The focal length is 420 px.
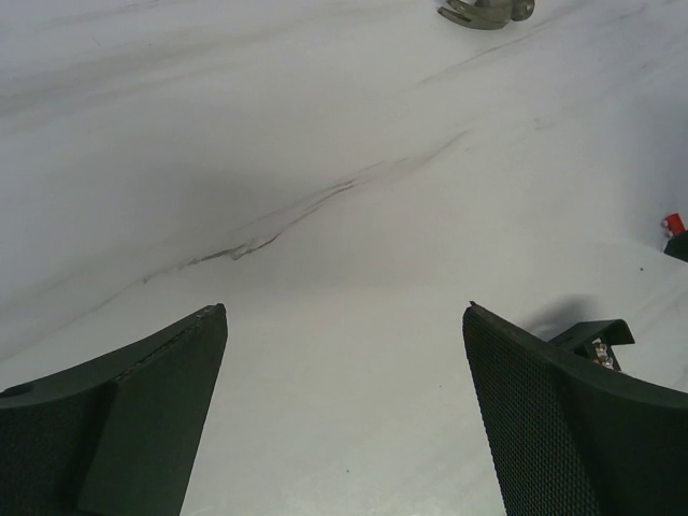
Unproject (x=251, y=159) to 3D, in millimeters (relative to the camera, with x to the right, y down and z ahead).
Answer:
(-57, -61, 257)

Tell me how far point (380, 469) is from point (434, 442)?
39 mm

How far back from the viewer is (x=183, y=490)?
0.12m

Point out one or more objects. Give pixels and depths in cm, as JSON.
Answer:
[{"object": "fuse box", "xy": [677, 245], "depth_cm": 33.8}]

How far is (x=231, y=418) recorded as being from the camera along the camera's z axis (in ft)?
0.75

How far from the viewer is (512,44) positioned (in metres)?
0.34

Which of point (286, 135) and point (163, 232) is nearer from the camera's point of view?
point (163, 232)

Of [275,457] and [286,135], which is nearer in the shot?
[275,457]

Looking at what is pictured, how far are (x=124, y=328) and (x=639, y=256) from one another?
1.253 feet

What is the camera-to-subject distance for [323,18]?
0.29 m

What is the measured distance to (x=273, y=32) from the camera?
0.28 meters

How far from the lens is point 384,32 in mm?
306

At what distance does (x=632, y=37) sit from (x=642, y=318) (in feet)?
0.88

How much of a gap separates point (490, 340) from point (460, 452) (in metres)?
0.17

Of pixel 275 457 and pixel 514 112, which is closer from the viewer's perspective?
pixel 275 457

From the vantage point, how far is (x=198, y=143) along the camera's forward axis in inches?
9.83

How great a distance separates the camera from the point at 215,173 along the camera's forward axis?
0.25 m

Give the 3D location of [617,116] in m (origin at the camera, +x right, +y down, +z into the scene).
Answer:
(0.242, -0.126, 0.368)
